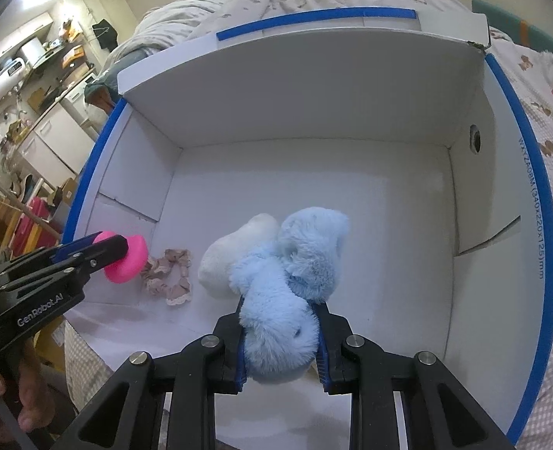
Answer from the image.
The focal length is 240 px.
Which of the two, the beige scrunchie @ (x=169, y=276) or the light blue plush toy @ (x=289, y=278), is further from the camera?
beige scrunchie
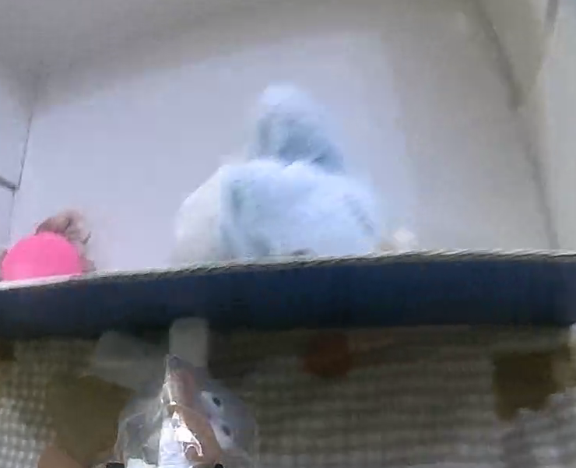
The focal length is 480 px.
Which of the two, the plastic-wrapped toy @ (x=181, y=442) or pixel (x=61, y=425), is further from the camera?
pixel (x=61, y=425)
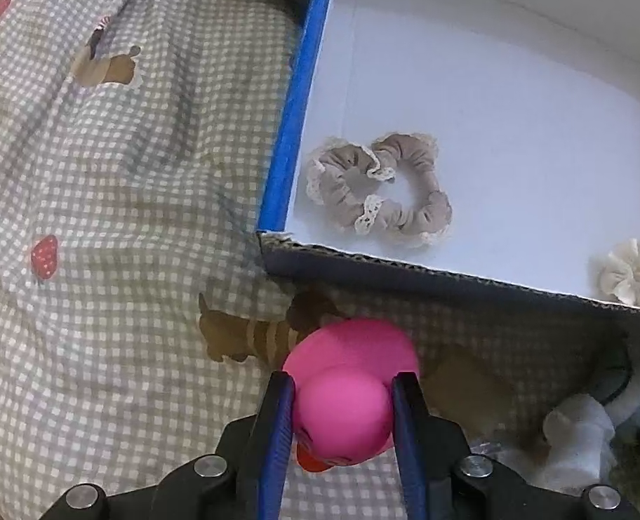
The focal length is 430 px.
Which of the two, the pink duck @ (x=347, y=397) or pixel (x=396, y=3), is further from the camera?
pixel (x=396, y=3)
